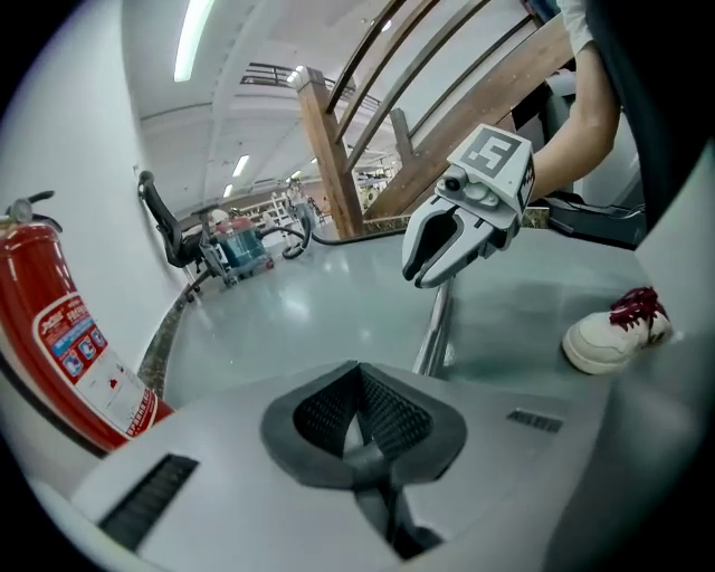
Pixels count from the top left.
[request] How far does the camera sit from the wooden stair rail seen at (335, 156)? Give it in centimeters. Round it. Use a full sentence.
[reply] Seen from the camera, the wooden stair rail seen at (335, 156) lies at a depth of 95 cm.
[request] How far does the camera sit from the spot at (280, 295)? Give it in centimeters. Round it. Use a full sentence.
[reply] Seen from the camera, the spot at (280, 295) lies at a depth of 67 cm.
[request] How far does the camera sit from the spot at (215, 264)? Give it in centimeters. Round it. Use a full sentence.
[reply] Seen from the camera, the spot at (215, 264) lies at a depth of 99 cm.
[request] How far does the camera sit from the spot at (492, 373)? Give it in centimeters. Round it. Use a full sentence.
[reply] Seen from the camera, the spot at (492, 373) lies at a depth of 19 cm.
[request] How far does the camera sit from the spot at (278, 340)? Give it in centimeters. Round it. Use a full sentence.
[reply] Seen from the camera, the spot at (278, 340) lies at a depth of 40 cm.
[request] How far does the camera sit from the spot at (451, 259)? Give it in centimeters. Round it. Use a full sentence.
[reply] Seen from the camera, the spot at (451, 259) lies at a depth of 16 cm.
